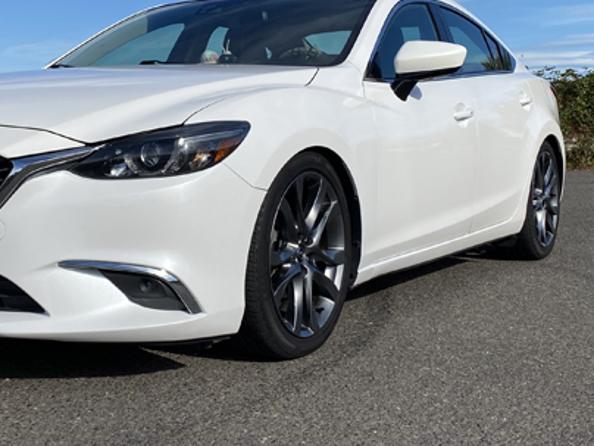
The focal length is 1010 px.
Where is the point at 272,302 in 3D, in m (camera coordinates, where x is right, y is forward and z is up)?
(-0.09, 3.76, -0.29)

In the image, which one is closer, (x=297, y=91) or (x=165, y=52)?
(x=297, y=91)

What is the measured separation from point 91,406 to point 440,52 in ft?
7.33

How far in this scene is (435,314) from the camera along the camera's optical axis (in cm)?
496

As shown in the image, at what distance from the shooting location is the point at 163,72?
166 inches

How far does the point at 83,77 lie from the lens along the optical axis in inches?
165

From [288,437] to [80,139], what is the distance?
1.17m

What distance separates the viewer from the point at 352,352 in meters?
4.20

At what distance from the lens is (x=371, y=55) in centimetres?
466

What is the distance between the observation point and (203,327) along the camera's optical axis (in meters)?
3.48

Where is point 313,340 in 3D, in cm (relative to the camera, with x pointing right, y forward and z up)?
(6, 406, -46)

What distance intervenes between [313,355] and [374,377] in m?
0.35

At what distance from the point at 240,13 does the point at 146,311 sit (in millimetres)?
2309

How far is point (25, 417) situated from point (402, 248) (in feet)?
6.77

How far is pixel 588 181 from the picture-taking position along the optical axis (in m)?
12.0

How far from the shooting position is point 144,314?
3372mm

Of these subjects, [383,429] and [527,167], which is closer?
[383,429]

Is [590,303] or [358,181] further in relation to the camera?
[590,303]

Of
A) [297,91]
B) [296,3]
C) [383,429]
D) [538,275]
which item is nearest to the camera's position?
[383,429]

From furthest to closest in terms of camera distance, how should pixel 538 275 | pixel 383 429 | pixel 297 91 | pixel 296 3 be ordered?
1. pixel 538 275
2. pixel 296 3
3. pixel 297 91
4. pixel 383 429

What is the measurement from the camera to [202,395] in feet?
11.7

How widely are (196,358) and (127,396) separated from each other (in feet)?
1.76

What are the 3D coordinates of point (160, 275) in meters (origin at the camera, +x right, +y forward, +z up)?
(-0.45, 3.34, -0.18)
